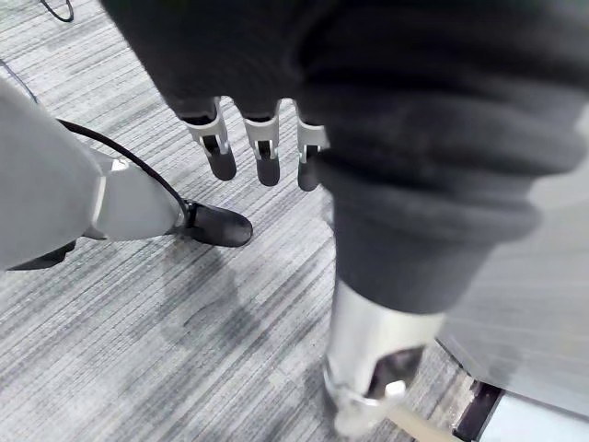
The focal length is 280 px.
**Estimate the distance between the camera and the spot at x=351, y=260.**
Looks like 7.9 centimeters.

**Relative to the camera, is the spot at x=138, y=63 nearer than the spot at x=68, y=208?**
nope

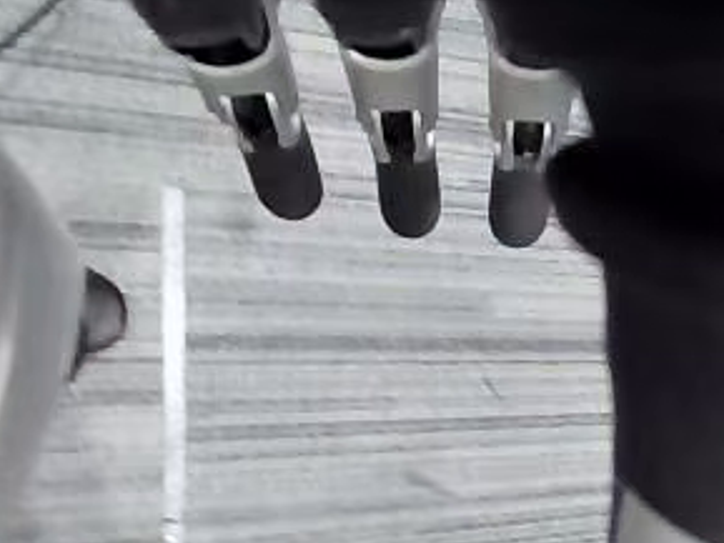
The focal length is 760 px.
**Estimate the distance between the camera and the spot at x=113, y=341.**
Looks like 58.4 centimeters.

**Relative to the camera, is the spot at x=529, y=36 nearer than the spot at x=484, y=386?**
yep

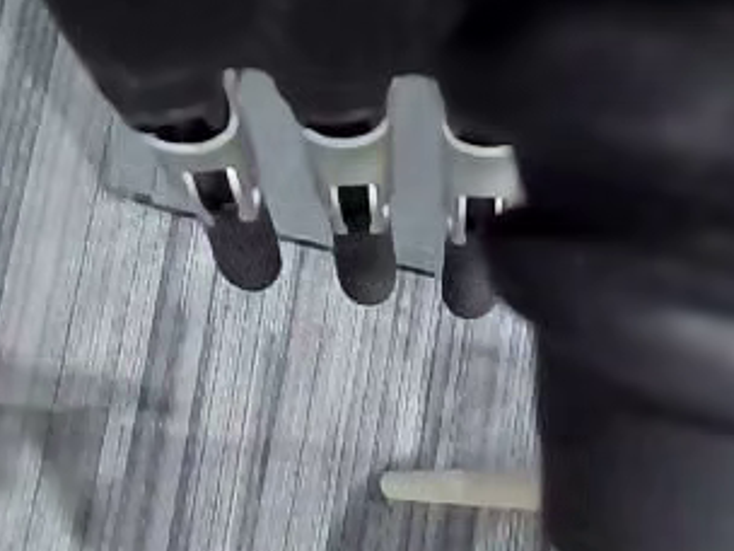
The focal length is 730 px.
**Estimate the distance between the camera and the spot at x=201, y=484.**
Looks like 55.7 centimeters.

**Relative to the camera, is the spot at x=317, y=327 nearer than the spot at x=568, y=479?**
nope

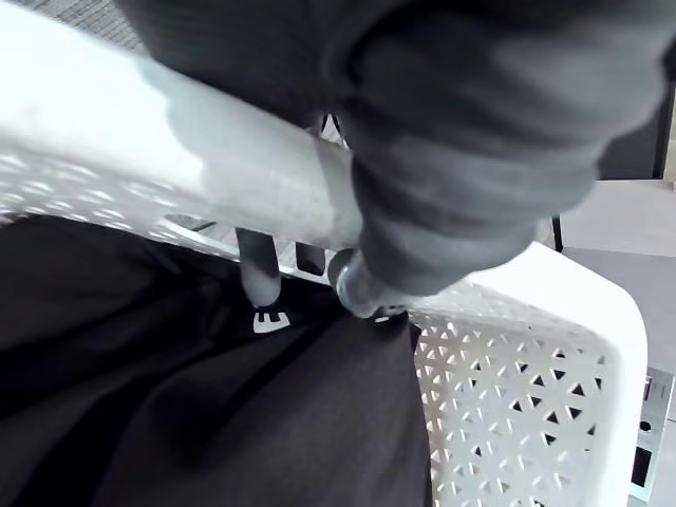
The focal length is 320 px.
**Estimate the distance between the camera and the spot at x=23, y=240.**
Looks like 15.7 centimeters.

**Relative to the camera, is the spot at x=102, y=76 nearer than the spot at x=333, y=371?**
yep

